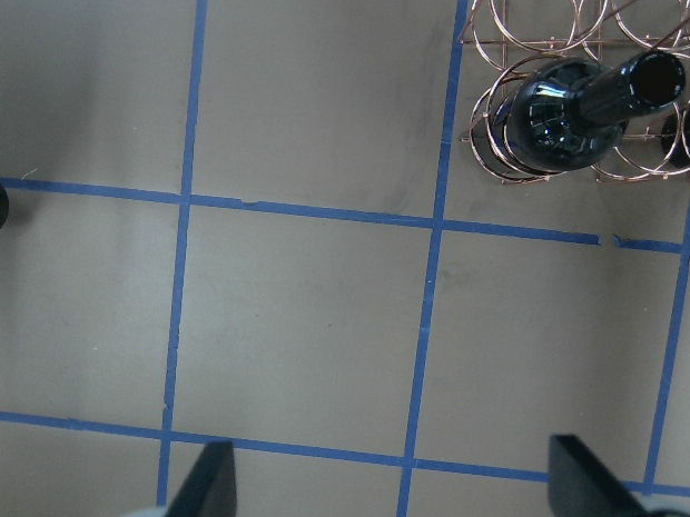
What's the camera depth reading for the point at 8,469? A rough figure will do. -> 54 cm
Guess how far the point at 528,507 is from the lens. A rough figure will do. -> 51 cm
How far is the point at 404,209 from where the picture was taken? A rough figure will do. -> 49 cm
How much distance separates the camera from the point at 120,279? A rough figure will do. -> 51 cm
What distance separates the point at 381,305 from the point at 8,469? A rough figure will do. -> 43 cm
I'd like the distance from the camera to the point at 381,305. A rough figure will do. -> 50 cm
